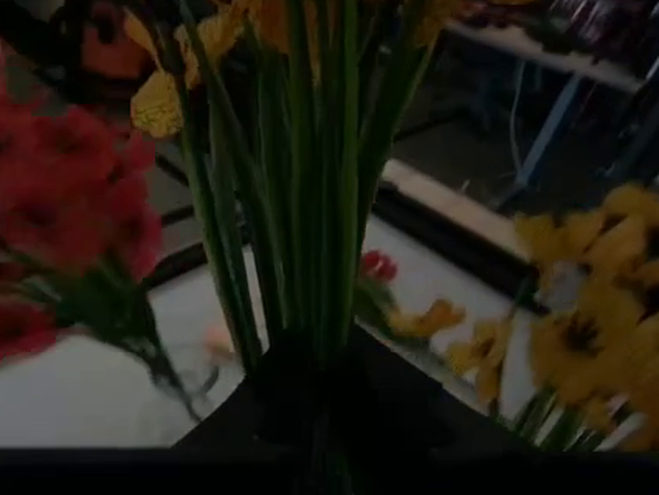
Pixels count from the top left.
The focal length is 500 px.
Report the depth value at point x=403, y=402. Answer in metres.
0.07
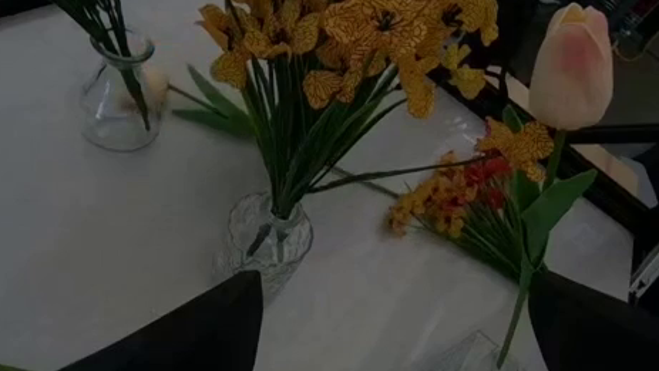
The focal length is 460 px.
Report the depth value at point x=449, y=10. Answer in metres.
0.19
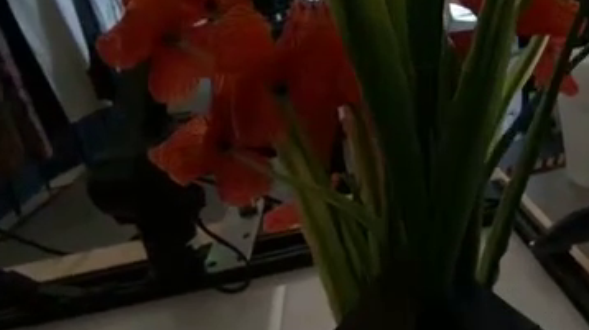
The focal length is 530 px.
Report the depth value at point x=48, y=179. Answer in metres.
4.02
